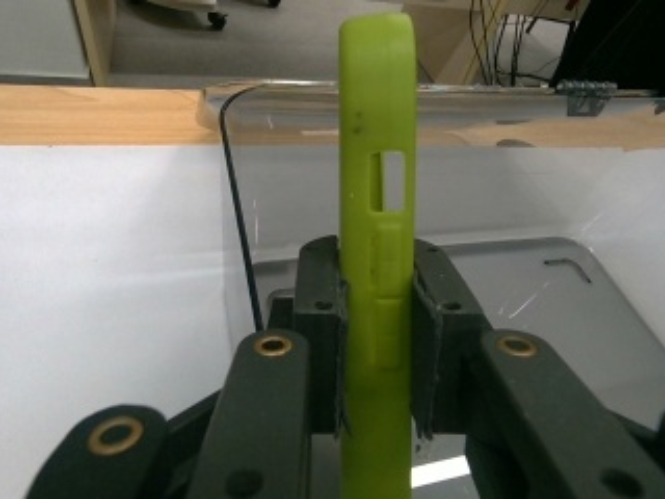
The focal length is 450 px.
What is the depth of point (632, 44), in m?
1.142
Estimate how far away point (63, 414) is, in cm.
17.0
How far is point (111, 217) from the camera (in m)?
0.235
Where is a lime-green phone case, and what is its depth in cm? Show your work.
Position in the image: (379, 260)
Edges: (339, 256), (412, 256)
Size in the image = 412 - 339 = 73 px
Actual size ~ 1.5 cm
Depth = focal length * actual size / size in the image = 450 * 1.5 / 73 = 9.2 cm
